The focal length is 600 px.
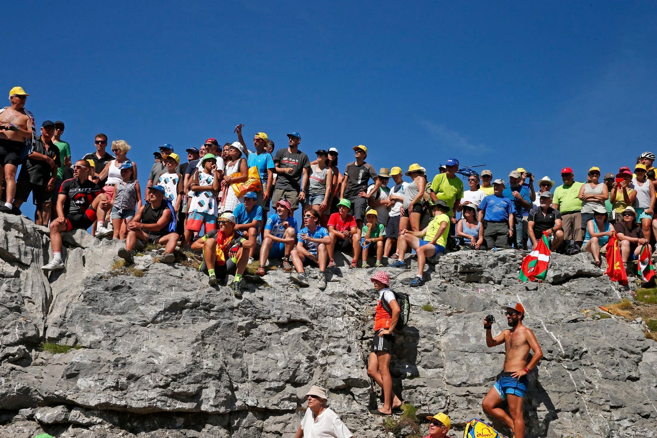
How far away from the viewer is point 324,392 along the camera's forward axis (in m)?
8.62

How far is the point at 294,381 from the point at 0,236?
571 cm

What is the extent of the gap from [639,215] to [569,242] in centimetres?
181

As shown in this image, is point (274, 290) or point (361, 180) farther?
point (361, 180)

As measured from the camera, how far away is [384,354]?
10586mm

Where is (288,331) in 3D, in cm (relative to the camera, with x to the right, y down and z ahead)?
(-75, 209, 1116)

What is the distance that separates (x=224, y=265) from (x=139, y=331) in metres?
1.96

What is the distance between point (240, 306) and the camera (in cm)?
1109

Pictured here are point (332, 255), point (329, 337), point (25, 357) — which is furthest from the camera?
point (332, 255)

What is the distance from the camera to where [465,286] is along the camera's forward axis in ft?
43.0

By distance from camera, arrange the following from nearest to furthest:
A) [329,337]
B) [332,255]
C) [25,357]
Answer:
1. [25,357]
2. [329,337]
3. [332,255]

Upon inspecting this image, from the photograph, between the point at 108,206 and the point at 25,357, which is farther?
the point at 108,206

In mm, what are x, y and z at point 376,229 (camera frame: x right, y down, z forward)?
(1138, 239, 14297)

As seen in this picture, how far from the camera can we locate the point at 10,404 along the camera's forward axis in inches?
354

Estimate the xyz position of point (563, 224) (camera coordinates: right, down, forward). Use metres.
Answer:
(5.91, 0.14, 15.12)

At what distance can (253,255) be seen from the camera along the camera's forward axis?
13297 millimetres

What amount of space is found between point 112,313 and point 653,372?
9582mm

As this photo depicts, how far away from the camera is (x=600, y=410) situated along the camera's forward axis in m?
10.1

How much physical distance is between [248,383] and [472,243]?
6.56 metres

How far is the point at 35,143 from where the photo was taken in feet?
38.2

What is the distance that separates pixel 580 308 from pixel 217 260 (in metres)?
7.54

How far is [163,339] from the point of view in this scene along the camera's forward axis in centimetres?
998
